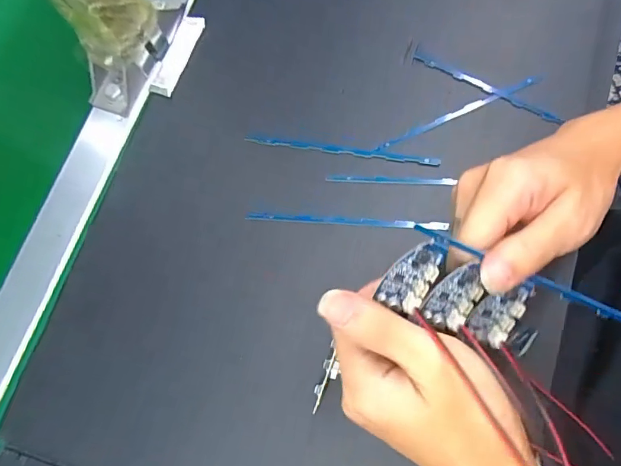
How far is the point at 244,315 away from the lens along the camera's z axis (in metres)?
0.406

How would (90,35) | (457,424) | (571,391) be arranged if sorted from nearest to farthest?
(457,424), (571,391), (90,35)

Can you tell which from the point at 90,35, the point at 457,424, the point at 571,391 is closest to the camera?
the point at 457,424

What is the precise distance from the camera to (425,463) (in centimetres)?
20.2

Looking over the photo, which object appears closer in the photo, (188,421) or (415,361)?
(415,361)

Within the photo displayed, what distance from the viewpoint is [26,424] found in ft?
1.137

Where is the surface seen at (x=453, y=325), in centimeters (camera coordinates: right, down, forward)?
(7.2, 4.7, 21.9)

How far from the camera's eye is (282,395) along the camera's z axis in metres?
0.365

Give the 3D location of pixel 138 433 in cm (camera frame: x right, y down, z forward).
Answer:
(-12.5, 15.0, 34.8)

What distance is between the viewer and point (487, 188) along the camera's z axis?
21.6 centimetres

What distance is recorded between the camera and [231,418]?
1.165ft

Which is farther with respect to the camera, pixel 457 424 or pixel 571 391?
pixel 571 391

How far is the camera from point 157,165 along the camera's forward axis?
408 mm

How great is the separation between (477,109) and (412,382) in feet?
0.818

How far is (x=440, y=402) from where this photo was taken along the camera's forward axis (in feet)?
0.619

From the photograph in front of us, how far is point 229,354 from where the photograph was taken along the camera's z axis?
1.280 ft

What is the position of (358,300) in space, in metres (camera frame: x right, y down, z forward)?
(0.022, 0.030, 0.200)

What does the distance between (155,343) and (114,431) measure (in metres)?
0.071

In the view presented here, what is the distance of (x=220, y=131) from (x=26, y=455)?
28.4 centimetres

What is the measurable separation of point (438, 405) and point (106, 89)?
1.213ft

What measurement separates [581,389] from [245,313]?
0.287 metres

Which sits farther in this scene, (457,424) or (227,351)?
(227,351)

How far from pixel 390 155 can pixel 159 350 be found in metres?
0.247
